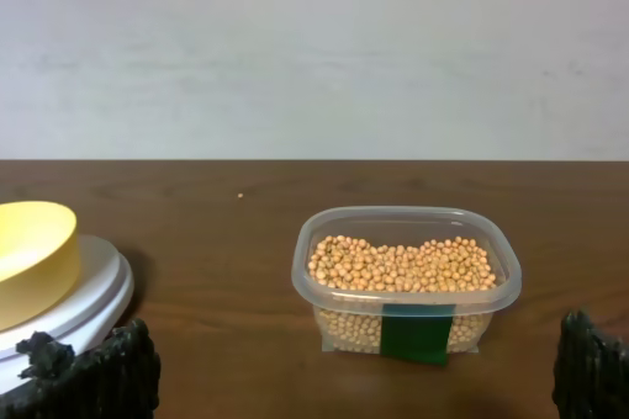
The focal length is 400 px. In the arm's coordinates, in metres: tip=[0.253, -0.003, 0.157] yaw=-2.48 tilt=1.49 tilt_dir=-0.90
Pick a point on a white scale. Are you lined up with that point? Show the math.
White scale: pixel (79, 319)
Where the gripper would land if lowered straight down: below the image
Error right in the image ≈ -0.195 m
Error up in the image ≈ 0.144 m
Image right, in the arm's axes = (cos(yaw), sin(yaw)) = (cos(-2.48), sin(-2.48)) = (-0.789, -0.614)
Image up, in the arm's axes = (-sin(yaw), cos(yaw)) = (0.614, -0.789)
Move = error right × image right + error up × image up = -0.195 × (-0.789, -0.614) + 0.144 × (0.614, -0.789) = (0.242, 0.006) m
Goal = tip + move = (0.253, -0.003) + (0.242, 0.006) = (0.495, 0.003) m
Distance to move = √(0.242² + 0.006²) = 0.242 m
Lined up (within 0.02 m)? 0.242 ≥ 0.02, so no
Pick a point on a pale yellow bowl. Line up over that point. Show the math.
Pale yellow bowl: pixel (3, 300)
Where the gripper would land if lowered straight down: below the image
Error right in the image ≈ -0.219 m
Error up in the image ≈ 0.125 m
Image right, in the arm's axes = (cos(yaw), sin(yaw)) = (cos(-2.48), sin(-2.48)) = (-0.789, -0.614)
Image up, in the arm's axes = (-sin(yaw), cos(yaw)) = (0.614, -0.789)
Move = error right × image right + error up × image up = -0.219 × (-0.789, -0.614) + 0.125 × (0.614, -0.789) = (0.250, 0.036) m
Goal = tip + move = (0.253, -0.003) + (0.250, 0.036) = (0.503, 0.033) m
Distance to move = √(0.250² + 0.036²) = 0.253 m
Lined up before the move (within 0.02 m)? 0.253 ≥ 0.02, so no
